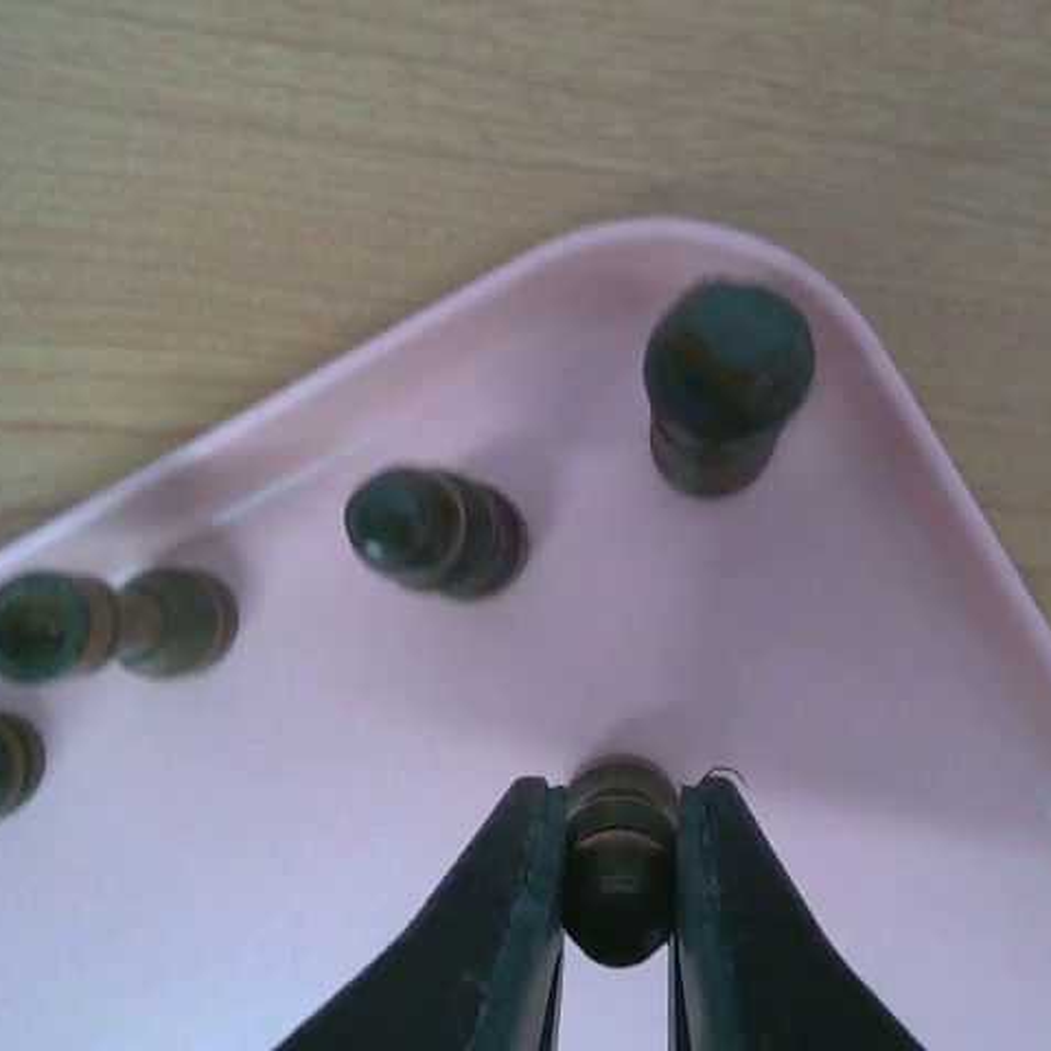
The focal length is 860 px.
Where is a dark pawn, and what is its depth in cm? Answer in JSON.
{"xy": [730, 355], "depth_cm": 7.2}
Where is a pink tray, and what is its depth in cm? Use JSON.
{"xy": [826, 633], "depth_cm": 12.1}
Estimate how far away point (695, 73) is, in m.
0.133
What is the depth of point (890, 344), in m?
0.126
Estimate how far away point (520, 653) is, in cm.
12.4
